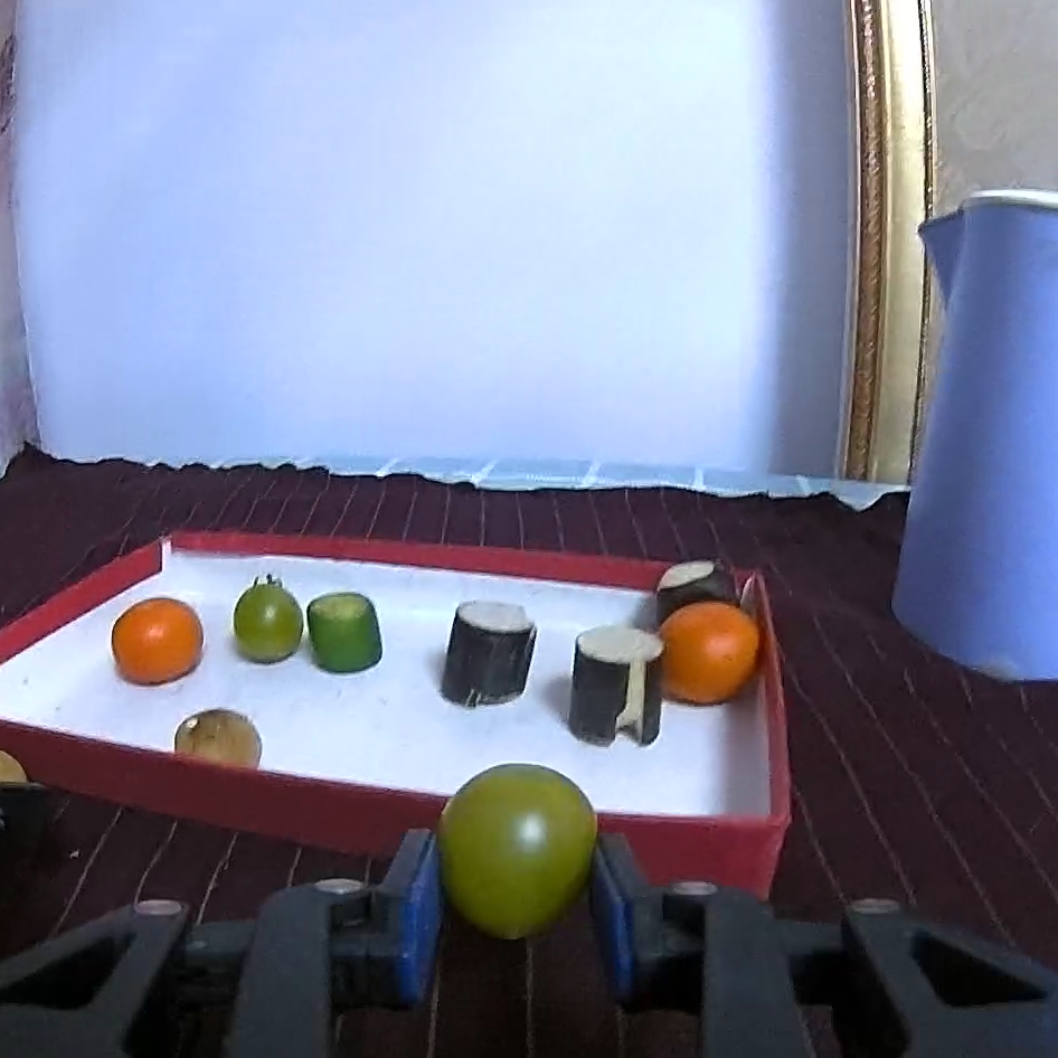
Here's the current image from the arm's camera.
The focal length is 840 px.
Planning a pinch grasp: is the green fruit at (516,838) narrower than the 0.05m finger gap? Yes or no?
Yes.
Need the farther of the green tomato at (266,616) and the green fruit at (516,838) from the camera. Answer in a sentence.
The green tomato is further away.
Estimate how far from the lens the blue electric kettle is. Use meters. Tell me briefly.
Depth: 0.321m.
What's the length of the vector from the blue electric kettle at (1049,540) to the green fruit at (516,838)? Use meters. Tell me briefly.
Close to 0.316m.
